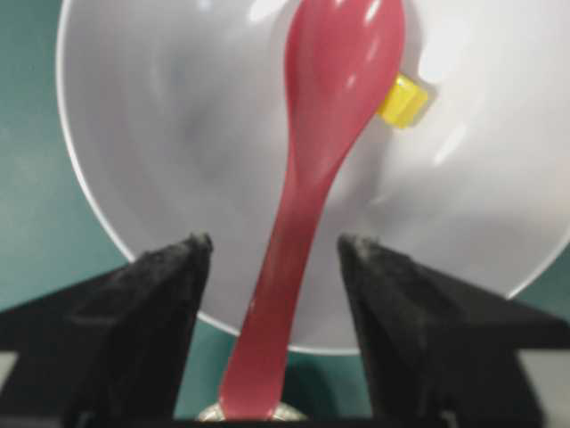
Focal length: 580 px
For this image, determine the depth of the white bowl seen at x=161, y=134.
Approx. 7.8 inches.
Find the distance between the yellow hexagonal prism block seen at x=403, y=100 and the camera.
Approx. 7.7 inches.
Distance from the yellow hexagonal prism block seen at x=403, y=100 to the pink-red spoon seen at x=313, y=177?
Approx. 1.6 inches.
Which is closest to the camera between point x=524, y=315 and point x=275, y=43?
Point x=524, y=315.
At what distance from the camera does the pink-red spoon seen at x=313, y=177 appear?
Approx. 7.4 inches.
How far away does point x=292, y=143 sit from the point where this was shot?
Approx. 7.6 inches.
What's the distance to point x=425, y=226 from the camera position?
Approx. 7.7 inches.
